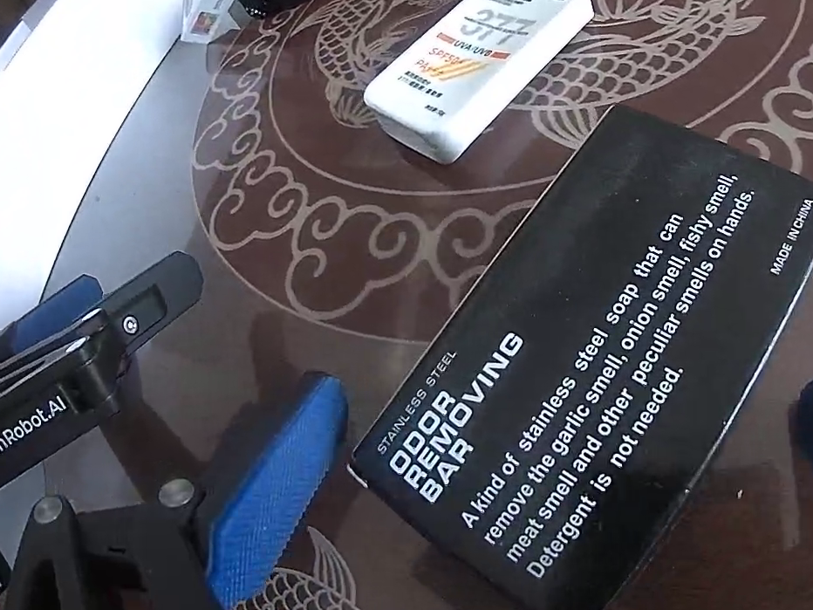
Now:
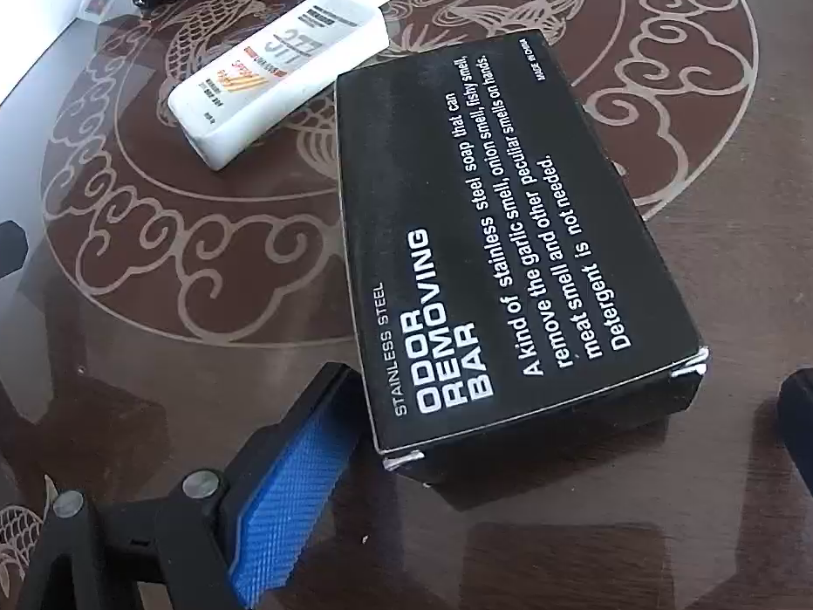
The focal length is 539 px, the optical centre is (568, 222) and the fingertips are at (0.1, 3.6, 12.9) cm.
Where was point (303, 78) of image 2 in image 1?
[527, 58]
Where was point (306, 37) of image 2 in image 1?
[507, 16]
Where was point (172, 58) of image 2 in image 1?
[325, 60]
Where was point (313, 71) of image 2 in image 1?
[536, 48]
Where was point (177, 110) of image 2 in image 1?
[384, 108]
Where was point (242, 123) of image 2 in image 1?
[475, 110]
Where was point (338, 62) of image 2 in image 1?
[556, 37]
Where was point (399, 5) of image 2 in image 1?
out of view
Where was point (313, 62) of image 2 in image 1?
[534, 39]
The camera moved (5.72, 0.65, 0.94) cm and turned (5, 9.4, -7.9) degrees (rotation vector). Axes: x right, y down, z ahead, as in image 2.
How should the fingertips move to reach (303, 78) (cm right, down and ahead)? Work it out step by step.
In image 1: (527, 58)
Lens distortion: too large to triangulate
Depth ≈ 16.8 cm
Right of the camera ≈ -9.3 cm
Down from the camera ≈ -5.1 cm
Offset = (right, down, depth) - fingertips = (-9.3, -5.1, 16.8) - (0.1, 3.6, 12.9) = (-9.4, -8.7, 3.9) cm
Between the fingers? no
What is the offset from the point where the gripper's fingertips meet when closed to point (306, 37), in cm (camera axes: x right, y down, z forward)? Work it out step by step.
In image 1: (507, 16)
Lens distortion: too large to triangulate
Depth ≈ 18.0 cm
Right of the camera ≈ -10.0 cm
Down from the camera ≈ -7.1 cm
Offset = (right, down, depth) - fingertips = (-10.0, -7.1, 18.0) - (0.1, 3.6, 12.9) = (-10.1, -10.7, 5.1) cm
Between the fingers? no
